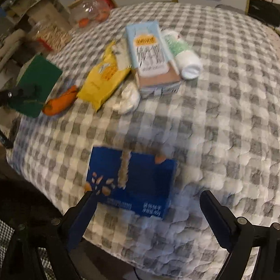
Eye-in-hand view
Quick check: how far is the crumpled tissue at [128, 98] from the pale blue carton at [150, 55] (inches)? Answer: 2.5
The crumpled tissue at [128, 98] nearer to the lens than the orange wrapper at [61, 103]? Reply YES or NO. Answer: YES
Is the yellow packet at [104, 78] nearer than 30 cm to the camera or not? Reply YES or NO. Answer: YES
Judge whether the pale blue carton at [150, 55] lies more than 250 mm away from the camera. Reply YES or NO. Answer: NO
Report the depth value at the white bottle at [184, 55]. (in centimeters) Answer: 15.4
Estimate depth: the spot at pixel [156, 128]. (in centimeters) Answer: 16.5
